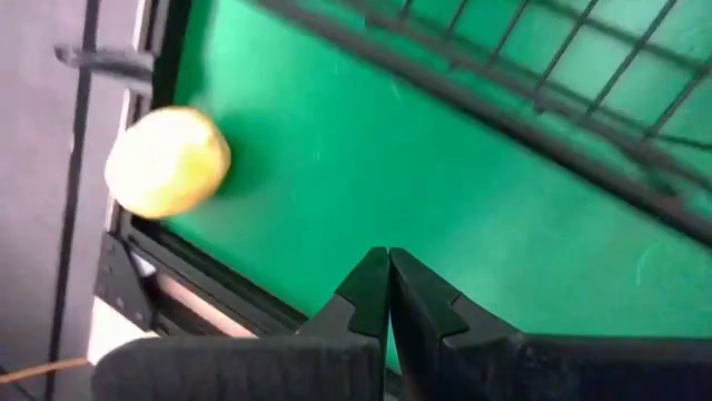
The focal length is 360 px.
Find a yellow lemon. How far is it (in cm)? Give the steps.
Position in the image: (167, 162)
Edges: (114, 198), (218, 128)
Apparent span = √((218 − 114)² + (198 − 128)²) = 125 px
Physical span ≈ 7.5 cm
Distance from the camera = focal length × physical span ÷ apparent span = 360 × 7.5 ÷ 125 = 21.6 cm
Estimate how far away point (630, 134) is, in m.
0.16
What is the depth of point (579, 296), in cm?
18.1
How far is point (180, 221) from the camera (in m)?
0.27
